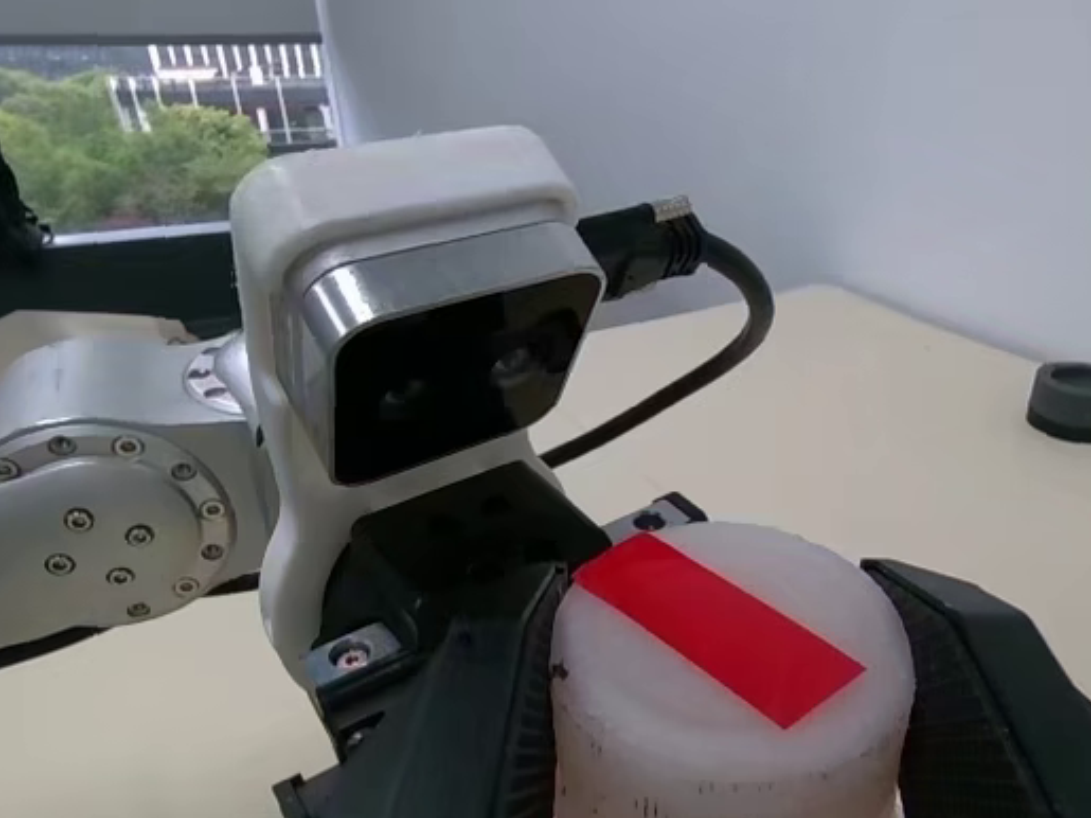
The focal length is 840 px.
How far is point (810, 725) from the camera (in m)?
0.079
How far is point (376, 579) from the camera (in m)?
0.147
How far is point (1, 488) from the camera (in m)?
0.168
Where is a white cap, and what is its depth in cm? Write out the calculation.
Pixel: (727, 795)
Opposite edges: (556, 730), (905, 730)
Size in pixels = 905 - 556 = 349 px
Real size ≈ 3.5 cm
Distance = focal length * real size / size in pixels = 840 * 3.5 / 349 = 8.4 cm
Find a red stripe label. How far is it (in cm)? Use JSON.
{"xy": [778, 666], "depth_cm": 8.4}
